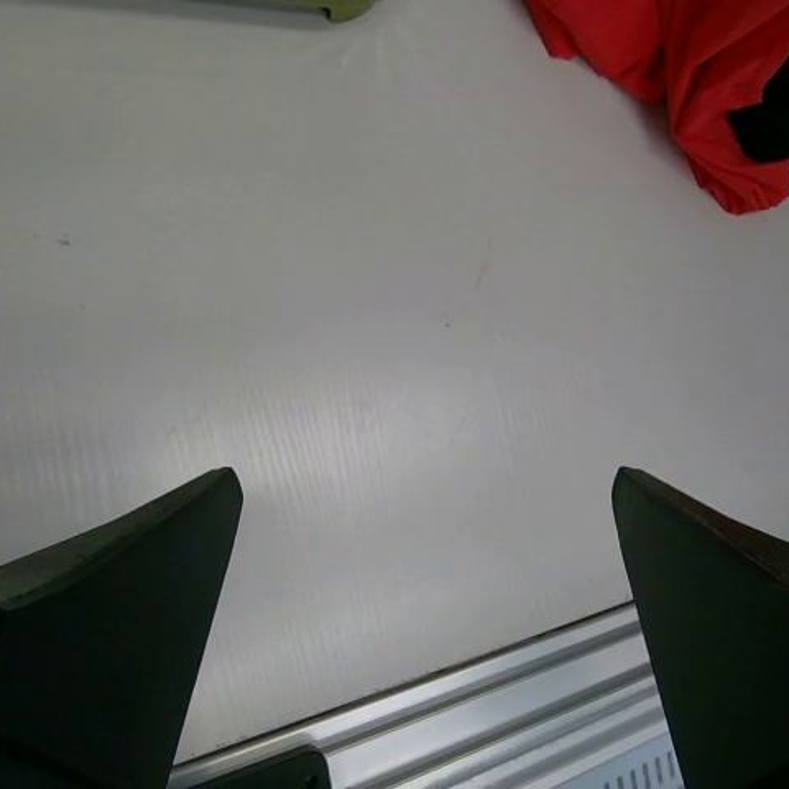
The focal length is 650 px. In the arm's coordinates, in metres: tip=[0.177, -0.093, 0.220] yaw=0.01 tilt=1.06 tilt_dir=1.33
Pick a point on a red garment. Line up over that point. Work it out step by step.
Red garment: pixel (702, 56)
Spot straight below the gripper: (268, 479)
Offset right in the picture ≈ 0.269 m
Offset up in the picture ≈ 0.284 m
Picture right, in the arm's axes = (cos(yaw), sin(yaw)) = (cos(0.01), sin(0.01)) = (1.000, 0.010)
Picture up, in the arm's axes = (-sin(yaw), cos(yaw)) = (-0.010, 1.000)
Move = offset right × picture right + offset up × picture up = 0.269 × (1.000, 0.010) + 0.284 × (-0.010, 1.000) = (0.266, 0.287) m
Goal = tip + move = (0.177, -0.093) + (0.266, 0.287) = (0.443, 0.194) m
Distance to move = √(0.266² + 0.287²) = 0.391 m
Lined up before moving (within 0.02 m)? 0.391 ≥ 0.02, so no
